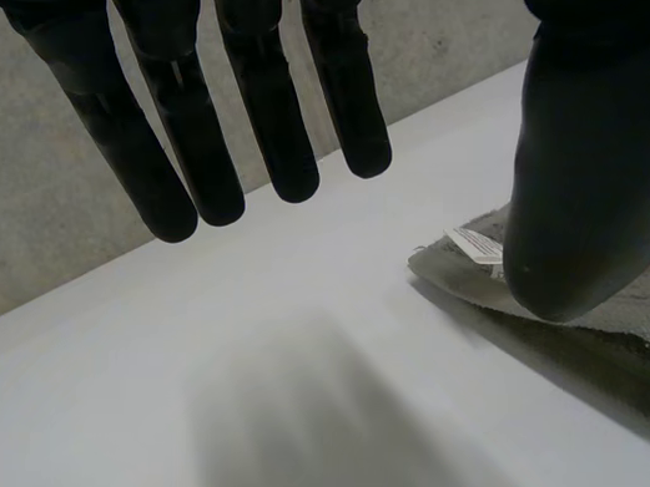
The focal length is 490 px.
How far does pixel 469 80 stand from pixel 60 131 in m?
0.570

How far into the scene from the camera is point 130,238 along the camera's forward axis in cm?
64.1

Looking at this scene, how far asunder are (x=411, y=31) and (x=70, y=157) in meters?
0.483

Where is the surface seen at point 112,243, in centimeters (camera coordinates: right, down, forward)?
(-27.6, 0.0, 63.4)

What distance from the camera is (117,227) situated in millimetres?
632

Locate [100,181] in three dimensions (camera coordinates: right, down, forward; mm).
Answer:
(-280, -78, 611)

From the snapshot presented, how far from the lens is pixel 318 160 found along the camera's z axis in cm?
69.5

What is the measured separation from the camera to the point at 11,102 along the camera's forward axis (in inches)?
21.97

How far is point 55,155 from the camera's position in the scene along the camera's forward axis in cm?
58.7

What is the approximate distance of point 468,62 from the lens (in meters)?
0.741

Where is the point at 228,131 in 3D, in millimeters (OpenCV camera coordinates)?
(-126, -148, 648)

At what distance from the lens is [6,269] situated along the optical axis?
0.600 metres

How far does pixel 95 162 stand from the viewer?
603 mm

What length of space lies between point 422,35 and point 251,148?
295mm

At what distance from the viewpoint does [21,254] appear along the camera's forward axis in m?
0.602

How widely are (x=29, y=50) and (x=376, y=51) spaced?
0.429 m

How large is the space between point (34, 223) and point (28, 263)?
52 millimetres

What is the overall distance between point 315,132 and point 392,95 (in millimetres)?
128
